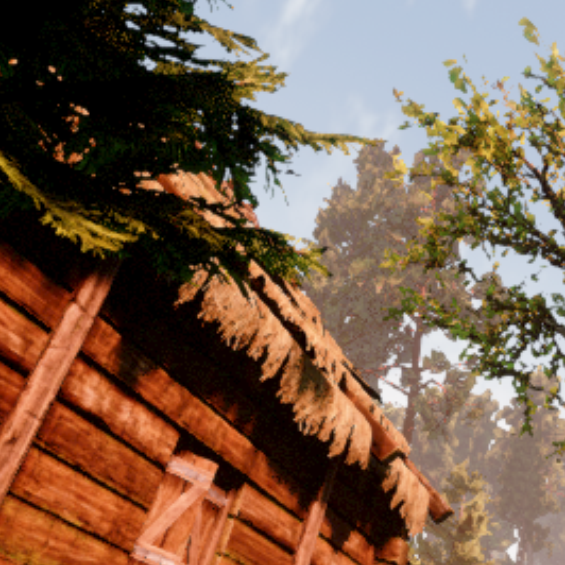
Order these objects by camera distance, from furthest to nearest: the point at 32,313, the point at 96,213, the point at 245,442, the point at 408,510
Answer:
the point at 408,510, the point at 245,442, the point at 32,313, the point at 96,213

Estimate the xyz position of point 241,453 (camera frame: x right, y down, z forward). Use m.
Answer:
(-0.42, 1.69, 6.51)

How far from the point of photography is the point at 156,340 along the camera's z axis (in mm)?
5658

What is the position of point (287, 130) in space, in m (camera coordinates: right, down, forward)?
(0.01, -0.45, 2.09)

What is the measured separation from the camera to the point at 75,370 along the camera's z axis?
4953 millimetres

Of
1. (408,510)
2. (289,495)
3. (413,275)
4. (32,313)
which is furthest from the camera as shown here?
(413,275)

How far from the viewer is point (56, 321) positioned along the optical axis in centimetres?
483

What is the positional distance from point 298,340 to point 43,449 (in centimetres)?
303

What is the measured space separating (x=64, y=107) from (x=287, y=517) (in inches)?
243

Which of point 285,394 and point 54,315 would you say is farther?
point 285,394

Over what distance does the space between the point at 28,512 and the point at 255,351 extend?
248 cm

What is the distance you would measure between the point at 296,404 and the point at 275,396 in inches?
15.0

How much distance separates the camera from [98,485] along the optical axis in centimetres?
512

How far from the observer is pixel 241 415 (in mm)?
6579

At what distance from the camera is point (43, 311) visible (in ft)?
15.6

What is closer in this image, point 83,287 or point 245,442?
point 83,287

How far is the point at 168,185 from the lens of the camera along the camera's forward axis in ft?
18.0

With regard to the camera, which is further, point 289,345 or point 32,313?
point 289,345

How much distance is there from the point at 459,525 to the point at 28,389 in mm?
62357

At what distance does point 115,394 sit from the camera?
17.3 feet

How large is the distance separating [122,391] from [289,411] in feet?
7.95

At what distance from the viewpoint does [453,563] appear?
60.5m

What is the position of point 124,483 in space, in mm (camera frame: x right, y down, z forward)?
(-1286, 1631, 5301)
